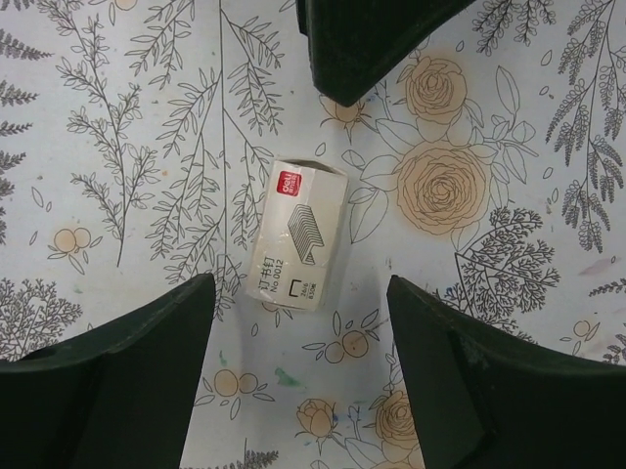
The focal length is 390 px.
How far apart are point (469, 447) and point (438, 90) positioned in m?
0.135

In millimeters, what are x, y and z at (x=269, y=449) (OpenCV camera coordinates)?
(-17, 98, 175)

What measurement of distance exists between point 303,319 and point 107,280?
0.289 ft

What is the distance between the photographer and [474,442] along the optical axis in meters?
0.074

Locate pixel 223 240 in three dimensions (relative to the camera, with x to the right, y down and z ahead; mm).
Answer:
(-35, 1, 166)

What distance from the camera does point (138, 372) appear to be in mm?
81

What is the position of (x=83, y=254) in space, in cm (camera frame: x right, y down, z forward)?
(-9.7, 0.7, 16.6)

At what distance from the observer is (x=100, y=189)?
0.536ft

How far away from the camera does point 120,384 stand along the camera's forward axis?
0.074m

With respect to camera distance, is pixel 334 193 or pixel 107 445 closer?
pixel 107 445

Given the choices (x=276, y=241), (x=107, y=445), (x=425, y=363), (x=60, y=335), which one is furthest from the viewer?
(x=60, y=335)

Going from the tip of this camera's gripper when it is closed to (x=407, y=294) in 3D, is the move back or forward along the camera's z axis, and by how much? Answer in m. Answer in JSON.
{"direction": "back", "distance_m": 0.028}

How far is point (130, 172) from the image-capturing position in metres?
0.163

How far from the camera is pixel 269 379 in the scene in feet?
0.564

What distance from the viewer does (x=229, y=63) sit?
158mm

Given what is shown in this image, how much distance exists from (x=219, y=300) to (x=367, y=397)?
7.9 cm

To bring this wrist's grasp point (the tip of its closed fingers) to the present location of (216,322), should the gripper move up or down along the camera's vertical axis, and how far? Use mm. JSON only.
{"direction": "down", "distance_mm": 20}

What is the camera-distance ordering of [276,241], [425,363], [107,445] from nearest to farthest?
[107,445] < [425,363] < [276,241]

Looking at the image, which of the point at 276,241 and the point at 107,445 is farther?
the point at 276,241

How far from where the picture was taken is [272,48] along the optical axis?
0.158 meters

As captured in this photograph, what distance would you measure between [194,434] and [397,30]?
0.178 m

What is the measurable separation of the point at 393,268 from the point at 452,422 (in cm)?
8.7

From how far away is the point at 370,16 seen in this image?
0.082m

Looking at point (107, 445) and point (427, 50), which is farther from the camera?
point (427, 50)

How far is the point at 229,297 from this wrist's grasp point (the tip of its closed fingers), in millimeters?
38

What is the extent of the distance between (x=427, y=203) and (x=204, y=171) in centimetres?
9.6

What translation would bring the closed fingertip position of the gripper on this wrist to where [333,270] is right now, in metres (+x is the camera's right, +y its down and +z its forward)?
(0.013, -0.004, 0.017)
